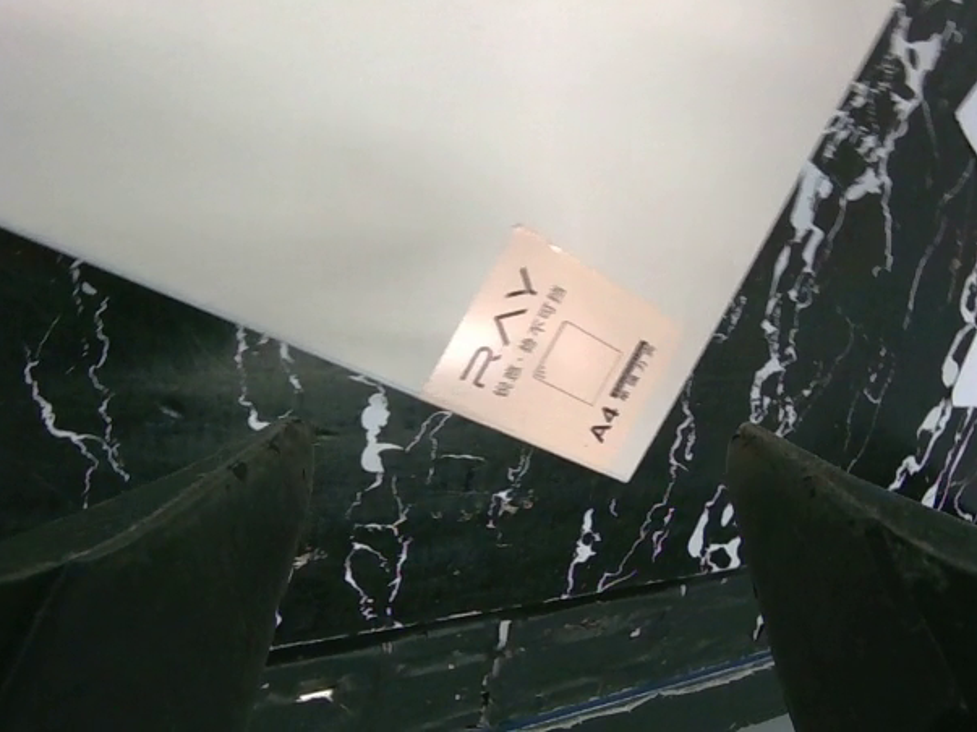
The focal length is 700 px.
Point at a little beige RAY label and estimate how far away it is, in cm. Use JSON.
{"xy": [548, 371], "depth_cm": 22.4}
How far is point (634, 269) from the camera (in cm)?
22.8
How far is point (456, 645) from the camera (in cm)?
28.4
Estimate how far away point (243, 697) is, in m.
0.12
